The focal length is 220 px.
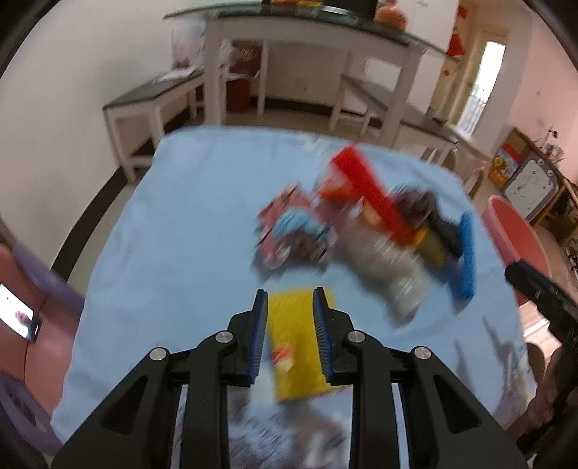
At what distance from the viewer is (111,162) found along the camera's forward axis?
2.474ft

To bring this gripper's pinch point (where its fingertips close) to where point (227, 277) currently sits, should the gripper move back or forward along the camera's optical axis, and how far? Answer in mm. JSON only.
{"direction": "forward", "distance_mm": 48}

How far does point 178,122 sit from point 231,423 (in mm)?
1703

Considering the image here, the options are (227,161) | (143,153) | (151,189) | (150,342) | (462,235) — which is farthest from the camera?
(143,153)

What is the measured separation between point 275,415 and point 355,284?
0.418ft

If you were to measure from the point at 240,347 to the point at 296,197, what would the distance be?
0.507 feet

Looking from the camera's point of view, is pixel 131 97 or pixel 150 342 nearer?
pixel 150 342

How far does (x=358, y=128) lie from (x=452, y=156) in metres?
0.94

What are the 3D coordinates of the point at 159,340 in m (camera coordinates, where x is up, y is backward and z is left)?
(-0.078, -0.134, 0.099)

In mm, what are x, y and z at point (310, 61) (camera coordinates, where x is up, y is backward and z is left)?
(1356, -1306, -162)

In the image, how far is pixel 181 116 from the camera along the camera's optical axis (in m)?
1.31

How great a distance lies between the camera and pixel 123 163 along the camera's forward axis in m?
0.82

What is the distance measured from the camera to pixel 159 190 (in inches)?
8.85

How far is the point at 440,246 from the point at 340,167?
0.13 m

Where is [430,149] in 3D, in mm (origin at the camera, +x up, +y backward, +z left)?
(452, -915, -723)

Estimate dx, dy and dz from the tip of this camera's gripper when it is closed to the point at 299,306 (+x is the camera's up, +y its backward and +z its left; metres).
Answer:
(-0.014, -0.022, -0.007)

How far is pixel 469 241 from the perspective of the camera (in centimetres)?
17.7

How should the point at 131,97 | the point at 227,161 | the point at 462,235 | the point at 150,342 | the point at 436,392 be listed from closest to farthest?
the point at 436,392 → the point at 150,342 → the point at 462,235 → the point at 227,161 → the point at 131,97

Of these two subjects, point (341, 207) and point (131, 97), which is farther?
point (131, 97)

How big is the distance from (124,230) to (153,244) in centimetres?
4.6

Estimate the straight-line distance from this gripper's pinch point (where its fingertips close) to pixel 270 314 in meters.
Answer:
0.03

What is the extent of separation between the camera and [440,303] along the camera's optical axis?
0.18m

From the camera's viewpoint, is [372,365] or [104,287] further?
[104,287]

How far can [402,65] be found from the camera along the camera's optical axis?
44.2 centimetres

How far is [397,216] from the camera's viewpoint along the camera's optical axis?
17.3cm

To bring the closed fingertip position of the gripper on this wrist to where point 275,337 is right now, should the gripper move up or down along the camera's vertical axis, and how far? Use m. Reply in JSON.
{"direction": "down", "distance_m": 0.032}

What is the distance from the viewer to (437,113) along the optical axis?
231.8 centimetres
